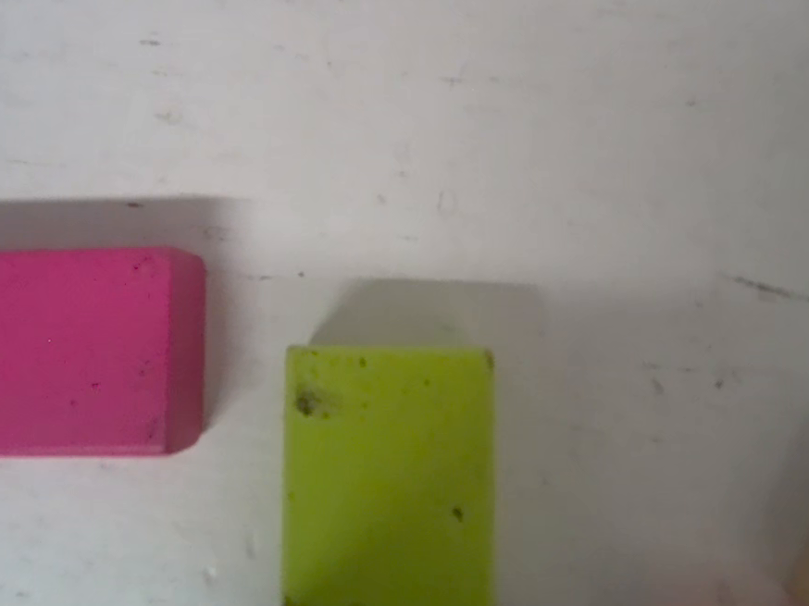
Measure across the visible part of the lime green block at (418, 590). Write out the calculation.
Physical span ≈ 2.9 cm
Edges: (281, 590), (493, 591)
Span in the image = sqrt((493 - 281)^2 + (591 - 590)^2) = 212 px
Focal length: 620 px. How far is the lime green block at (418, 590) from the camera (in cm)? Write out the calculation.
Depth = focal length * physical span / span in the image = 620 * 2.9 / 212 = 8.5 cm
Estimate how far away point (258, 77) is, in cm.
10.7
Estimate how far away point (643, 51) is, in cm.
10.5
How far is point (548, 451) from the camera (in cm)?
10.1
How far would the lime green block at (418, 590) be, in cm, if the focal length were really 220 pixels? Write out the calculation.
Depth = focal length * physical span / span in the image = 220 * 2.9 / 212 = 3.0 cm
